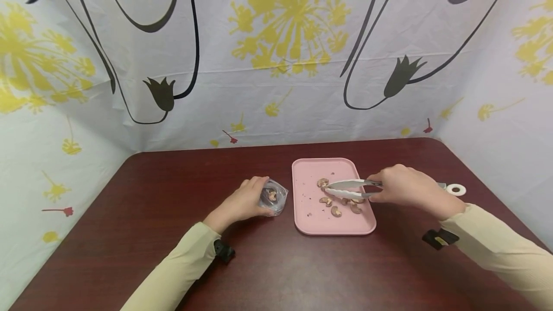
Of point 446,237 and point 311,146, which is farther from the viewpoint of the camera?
point 311,146

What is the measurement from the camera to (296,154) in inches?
25.57

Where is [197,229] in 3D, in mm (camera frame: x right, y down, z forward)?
(-128, 143, 357)

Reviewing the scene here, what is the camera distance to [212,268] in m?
0.404

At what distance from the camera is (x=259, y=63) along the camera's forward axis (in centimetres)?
47.2

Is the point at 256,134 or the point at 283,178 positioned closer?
the point at 283,178

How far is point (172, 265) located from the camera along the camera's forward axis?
12.80 inches

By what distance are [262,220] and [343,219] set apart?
182 mm

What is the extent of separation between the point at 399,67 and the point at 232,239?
0.580 metres

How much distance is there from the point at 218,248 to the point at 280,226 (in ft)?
0.491

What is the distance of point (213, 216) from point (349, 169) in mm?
369

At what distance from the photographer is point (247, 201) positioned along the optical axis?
1.365 ft

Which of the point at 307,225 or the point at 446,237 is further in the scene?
the point at 307,225

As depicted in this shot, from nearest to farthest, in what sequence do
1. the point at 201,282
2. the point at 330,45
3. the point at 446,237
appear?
the point at 446,237
the point at 201,282
the point at 330,45

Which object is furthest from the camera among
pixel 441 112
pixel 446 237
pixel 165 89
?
pixel 441 112

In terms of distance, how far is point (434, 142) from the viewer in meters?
0.632

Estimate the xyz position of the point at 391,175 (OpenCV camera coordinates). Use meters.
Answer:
(0.205, 0.040, 0.355)

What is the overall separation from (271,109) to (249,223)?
33.5cm

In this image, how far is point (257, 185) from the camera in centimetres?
46.3

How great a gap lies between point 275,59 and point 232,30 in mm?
109

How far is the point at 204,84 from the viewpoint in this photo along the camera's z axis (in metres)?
0.513

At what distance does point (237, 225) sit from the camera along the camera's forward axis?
0.472 metres

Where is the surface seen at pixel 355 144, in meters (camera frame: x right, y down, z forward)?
(0.271, -0.037, 0.670)
